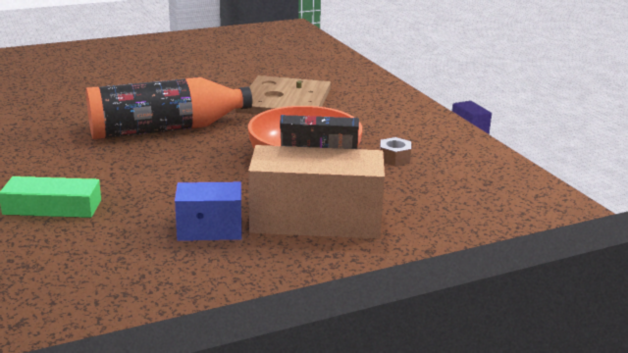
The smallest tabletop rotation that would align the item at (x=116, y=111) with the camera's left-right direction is 20 deg.
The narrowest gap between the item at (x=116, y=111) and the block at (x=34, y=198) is 14.4cm.
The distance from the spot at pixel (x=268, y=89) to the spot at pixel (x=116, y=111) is 26.3cm.
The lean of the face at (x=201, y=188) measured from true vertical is 90 deg.
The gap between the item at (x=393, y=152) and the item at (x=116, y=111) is 19.4cm.
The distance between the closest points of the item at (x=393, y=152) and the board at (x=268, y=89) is 14.0cm.
